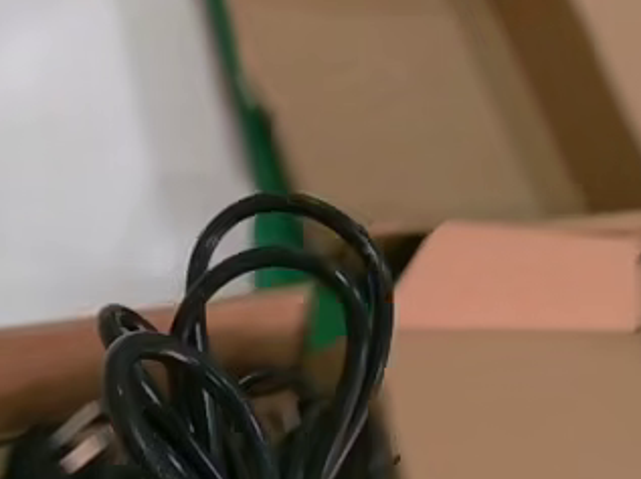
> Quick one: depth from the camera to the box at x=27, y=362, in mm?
283mm.
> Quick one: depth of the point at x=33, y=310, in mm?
340mm.
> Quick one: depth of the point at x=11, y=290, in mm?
341mm.
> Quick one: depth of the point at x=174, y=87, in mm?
427mm.
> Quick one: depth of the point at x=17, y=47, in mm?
409mm.
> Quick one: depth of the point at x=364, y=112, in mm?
455mm.
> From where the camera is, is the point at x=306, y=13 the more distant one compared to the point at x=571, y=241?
Yep.
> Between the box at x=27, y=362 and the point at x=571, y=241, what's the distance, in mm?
249mm.
